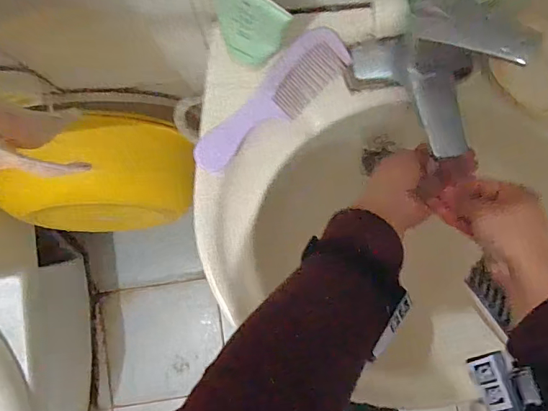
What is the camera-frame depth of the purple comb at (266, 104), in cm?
43.3
